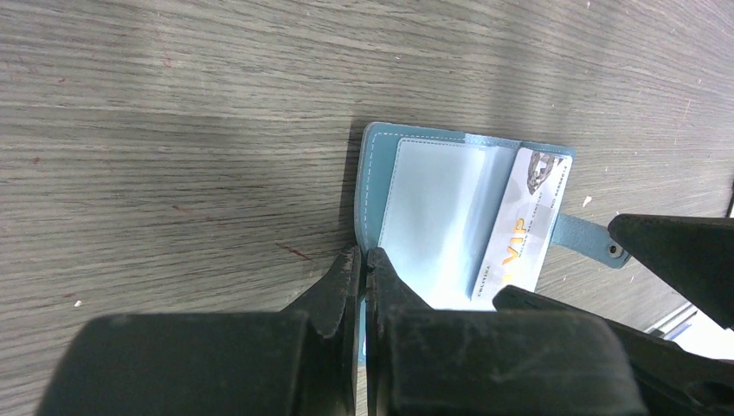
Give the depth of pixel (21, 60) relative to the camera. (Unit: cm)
approx. 8.3 cm
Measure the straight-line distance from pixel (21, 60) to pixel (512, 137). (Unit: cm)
approx. 18.8 cm
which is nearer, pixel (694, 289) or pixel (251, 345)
pixel (251, 345)
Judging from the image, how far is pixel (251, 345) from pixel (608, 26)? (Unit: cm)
approx. 26.1 cm
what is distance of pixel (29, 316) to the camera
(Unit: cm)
approx. 9.8 cm
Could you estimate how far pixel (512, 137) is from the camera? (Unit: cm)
approx. 19.3 cm
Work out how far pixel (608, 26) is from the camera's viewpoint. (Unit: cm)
approx. 21.2 cm
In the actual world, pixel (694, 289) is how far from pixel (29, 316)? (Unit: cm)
approx. 25.4 cm
